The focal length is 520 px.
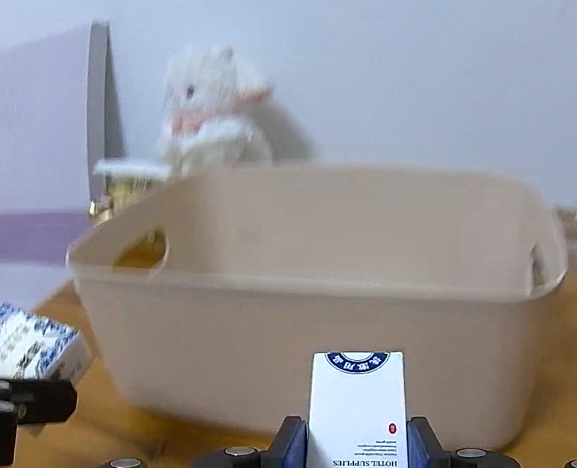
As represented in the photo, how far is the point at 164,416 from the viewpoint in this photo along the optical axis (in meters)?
0.34

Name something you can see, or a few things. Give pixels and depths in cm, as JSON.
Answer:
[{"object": "white box", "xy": [356, 438], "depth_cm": 13.0}]

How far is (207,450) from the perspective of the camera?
30.5 cm

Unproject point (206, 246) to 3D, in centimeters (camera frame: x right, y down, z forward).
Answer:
(-7.4, 1.0, 46.9)

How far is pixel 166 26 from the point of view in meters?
0.72

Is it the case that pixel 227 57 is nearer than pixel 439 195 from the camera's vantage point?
No

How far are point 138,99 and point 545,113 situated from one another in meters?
0.59

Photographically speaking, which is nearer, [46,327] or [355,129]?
[46,327]

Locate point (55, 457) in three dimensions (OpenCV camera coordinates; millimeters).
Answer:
(-163, 143, 305)

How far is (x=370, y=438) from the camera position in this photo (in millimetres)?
129

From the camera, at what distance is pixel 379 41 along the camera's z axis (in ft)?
2.08

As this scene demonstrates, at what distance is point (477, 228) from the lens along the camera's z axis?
1.301 feet

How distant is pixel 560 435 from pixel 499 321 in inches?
5.06

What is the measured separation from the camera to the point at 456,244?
1.339 ft

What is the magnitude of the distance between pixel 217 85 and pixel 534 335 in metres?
0.51

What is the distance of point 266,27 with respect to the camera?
26.65 inches

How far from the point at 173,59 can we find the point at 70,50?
0.722 feet

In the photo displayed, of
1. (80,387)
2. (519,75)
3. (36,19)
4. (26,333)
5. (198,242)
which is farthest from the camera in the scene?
(36,19)
